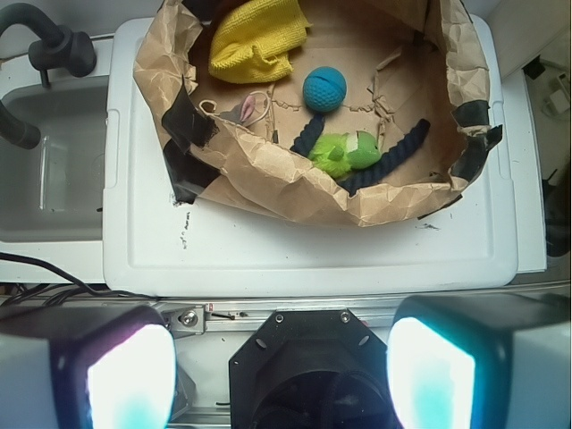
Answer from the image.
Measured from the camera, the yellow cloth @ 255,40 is 11in away.
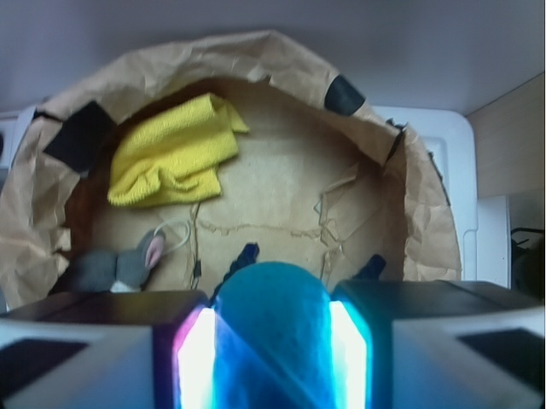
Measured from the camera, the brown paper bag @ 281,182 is 9in away.
